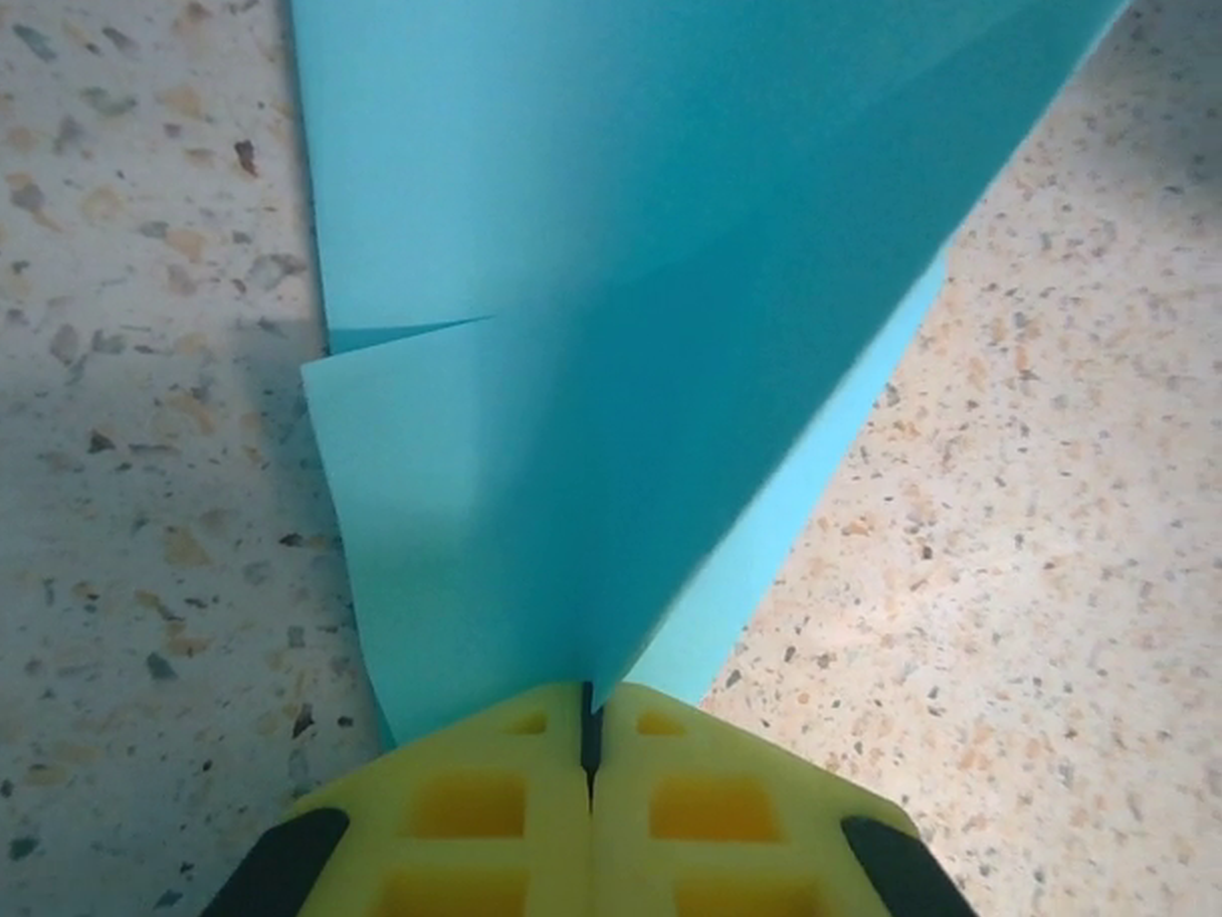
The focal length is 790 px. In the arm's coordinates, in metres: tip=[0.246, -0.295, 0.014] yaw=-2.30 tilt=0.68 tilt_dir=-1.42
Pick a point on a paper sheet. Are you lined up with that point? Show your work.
Paper sheet: pixel (624, 318)
Where the gripper would land, going straight down: (577, 716)
Offset right in the picture ≈ 0.005 m
Offset up in the picture ≈ 0.049 m
Picture right, in the arm's axes = (cos(yaw), sin(yaw)) = (cos(-2.30), sin(-2.30)) = (-0.666, -0.746)
Picture up, in the arm's axes = (-sin(yaw), cos(yaw)) = (0.746, -0.666)
Move = offset right × picture right + offset up × picture up = 0.005 × (-0.666, -0.746) + 0.049 × (0.746, -0.666) = (0.033, -0.036) m
Goal = tip + move = (0.246, -0.295) + (0.033, -0.036) = (0.279, -0.331) m
Distance to move = √(0.033² + (-0.036)²) = 0.049 m
Lined up (within 0.02 m)? 0.049 ≥ 0.02, so no
